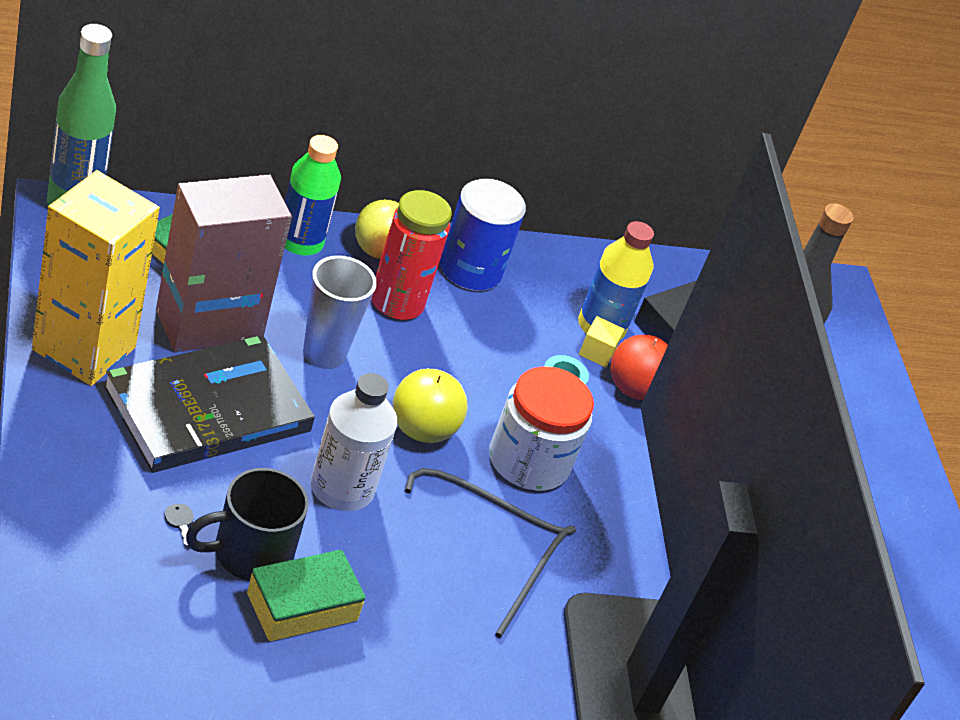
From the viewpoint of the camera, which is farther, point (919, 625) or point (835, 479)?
point (919, 625)

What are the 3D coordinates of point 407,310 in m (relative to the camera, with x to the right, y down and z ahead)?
(-0.079, -0.054, 2.069)

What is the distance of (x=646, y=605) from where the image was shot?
187.1 centimetres

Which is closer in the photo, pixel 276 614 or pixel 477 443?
pixel 276 614

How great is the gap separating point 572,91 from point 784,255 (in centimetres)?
94.1

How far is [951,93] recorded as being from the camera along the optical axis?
14.249 feet

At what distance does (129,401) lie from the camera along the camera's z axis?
1.875 m

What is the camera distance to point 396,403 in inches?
76.19

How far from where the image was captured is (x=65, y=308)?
1.858 meters

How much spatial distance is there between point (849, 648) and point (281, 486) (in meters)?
0.616

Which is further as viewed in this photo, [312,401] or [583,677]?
[312,401]

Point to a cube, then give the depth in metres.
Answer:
[601, 341], 2.091 metres

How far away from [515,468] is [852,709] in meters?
0.617

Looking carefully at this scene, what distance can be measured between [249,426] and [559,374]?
0.318 m

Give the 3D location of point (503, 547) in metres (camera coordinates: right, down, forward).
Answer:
(0.023, 0.187, 1.891)

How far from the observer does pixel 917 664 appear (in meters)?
1.304

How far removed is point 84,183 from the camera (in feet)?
5.975

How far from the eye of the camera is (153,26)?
2.354 meters
